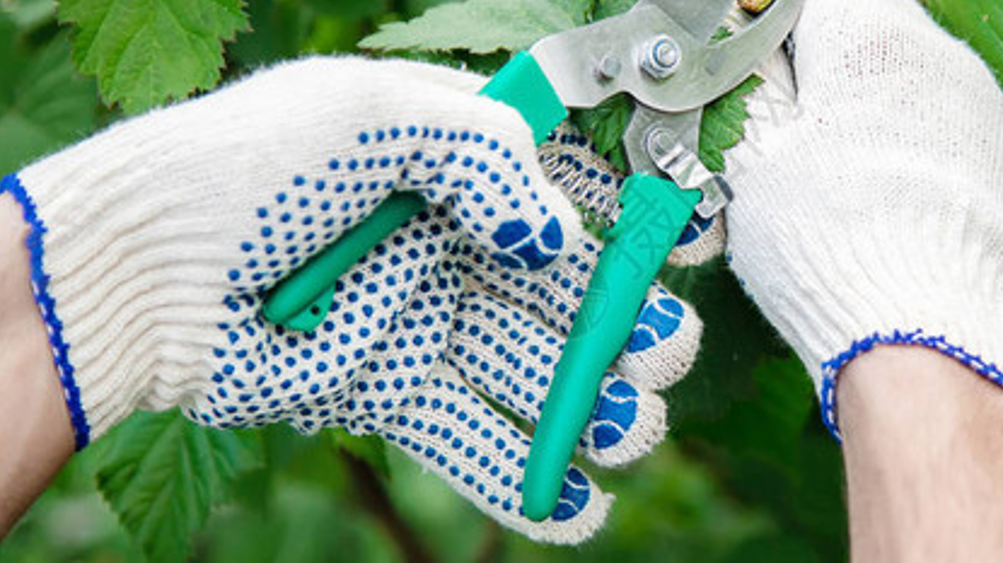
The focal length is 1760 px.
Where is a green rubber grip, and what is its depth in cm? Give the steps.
Location: (603, 327)
Endpoints: (525, 513), (665, 180)
Span in the image = √((665 - 525)² + (513 - 180)²) = 361 px
Actual span ≈ 11.3 cm
Distance = focal length × actual span / span in the image = 1760 × 11.3 / 361 = 55.1 cm
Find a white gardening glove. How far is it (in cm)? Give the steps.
Location: (390, 320)
Endpoints: (3, 184), (690, 363)
Span in the image = √((690 - 3)² + (363 - 184)²) = 710 px
Actual span ≈ 21.1 cm
Distance = focal length × actual span / span in the image = 1760 × 21.1 / 710 = 52.3 cm
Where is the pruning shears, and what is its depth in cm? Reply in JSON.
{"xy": [653, 151], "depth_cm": 55.5}
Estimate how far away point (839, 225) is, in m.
0.548
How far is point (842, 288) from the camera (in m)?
0.537
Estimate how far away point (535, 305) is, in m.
0.581
